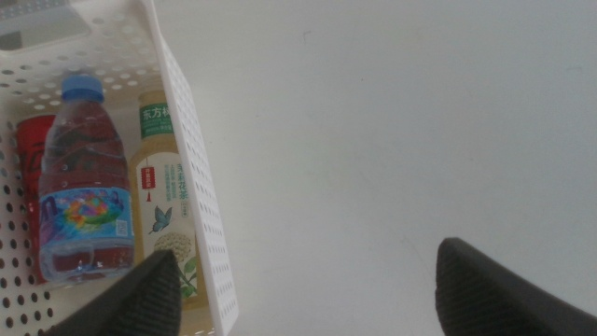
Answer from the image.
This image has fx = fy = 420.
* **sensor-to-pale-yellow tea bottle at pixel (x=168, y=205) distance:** 321 millimeters.
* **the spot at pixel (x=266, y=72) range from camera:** 420 millimeters.
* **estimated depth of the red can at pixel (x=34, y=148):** 352 millimeters.
